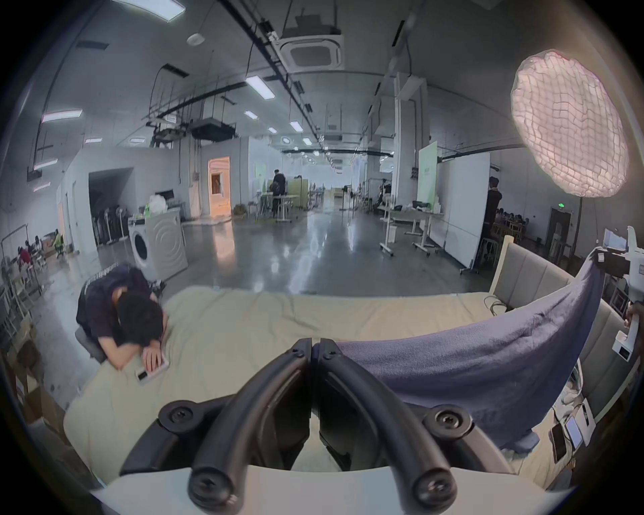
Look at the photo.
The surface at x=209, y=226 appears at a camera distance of 5.04 m.
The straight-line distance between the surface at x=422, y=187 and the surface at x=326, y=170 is 3.86 m.
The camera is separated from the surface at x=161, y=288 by 1.69 m.
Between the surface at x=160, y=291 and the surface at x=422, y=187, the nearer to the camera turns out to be the surface at x=160, y=291.
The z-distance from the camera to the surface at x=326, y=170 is 6.55 m.
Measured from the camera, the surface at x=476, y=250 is 2.19 m away.
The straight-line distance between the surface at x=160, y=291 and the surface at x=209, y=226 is 3.94 m.
